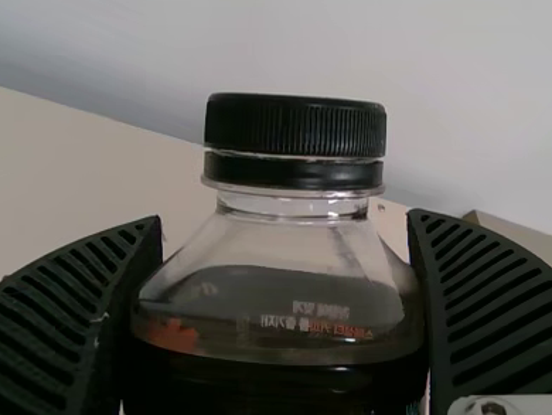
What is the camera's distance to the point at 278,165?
10.1cm

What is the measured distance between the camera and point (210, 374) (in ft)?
0.288

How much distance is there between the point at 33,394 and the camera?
82 millimetres

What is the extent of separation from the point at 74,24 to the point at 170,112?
0.151 meters

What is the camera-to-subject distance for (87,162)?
0.564m

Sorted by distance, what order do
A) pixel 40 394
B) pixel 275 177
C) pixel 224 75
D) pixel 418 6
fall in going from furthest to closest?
pixel 224 75, pixel 418 6, pixel 275 177, pixel 40 394

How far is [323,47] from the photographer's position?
1.986 feet

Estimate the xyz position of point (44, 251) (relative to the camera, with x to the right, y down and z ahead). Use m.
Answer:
(-0.200, 0.038, 0.499)

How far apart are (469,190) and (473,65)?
0.900 ft

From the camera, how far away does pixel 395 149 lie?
74.8 centimetres

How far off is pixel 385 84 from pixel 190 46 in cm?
22.8

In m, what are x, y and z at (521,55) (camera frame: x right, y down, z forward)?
(0.278, -0.172, 0.599)

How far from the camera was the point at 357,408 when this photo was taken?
0.086 metres

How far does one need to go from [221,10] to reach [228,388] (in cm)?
54.8

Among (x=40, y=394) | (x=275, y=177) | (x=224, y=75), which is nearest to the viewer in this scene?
(x=40, y=394)

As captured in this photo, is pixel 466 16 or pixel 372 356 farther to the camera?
pixel 466 16

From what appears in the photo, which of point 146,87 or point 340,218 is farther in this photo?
point 146,87

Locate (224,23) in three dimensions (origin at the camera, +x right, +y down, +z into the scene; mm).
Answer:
(-54, -196, 594)

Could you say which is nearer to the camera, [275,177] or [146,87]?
[275,177]

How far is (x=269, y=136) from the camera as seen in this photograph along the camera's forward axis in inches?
3.97

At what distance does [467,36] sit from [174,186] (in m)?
0.357

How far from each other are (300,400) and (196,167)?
565 mm

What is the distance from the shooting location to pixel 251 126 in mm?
102
